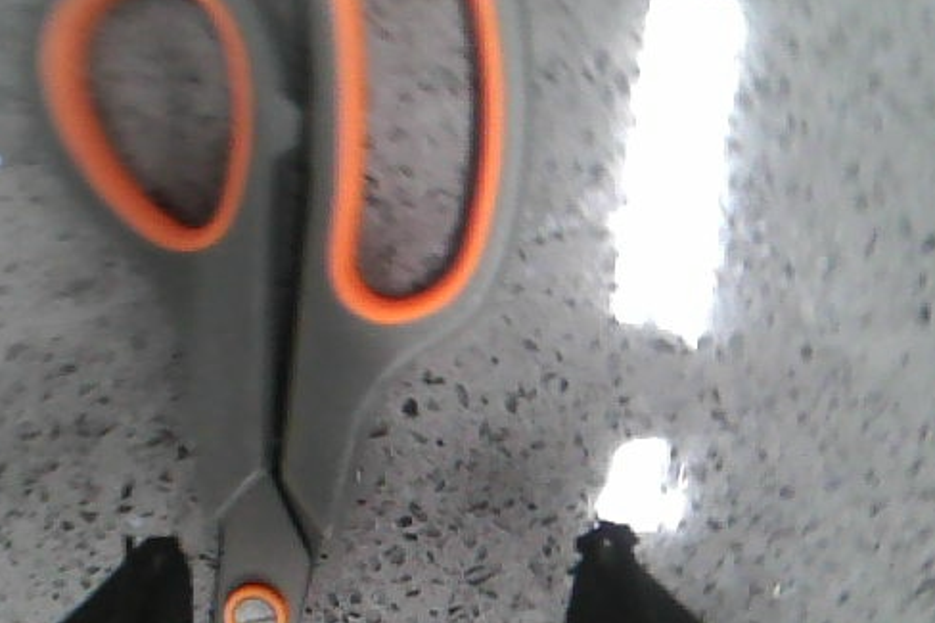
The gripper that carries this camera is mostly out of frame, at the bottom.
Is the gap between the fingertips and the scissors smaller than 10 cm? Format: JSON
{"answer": true}

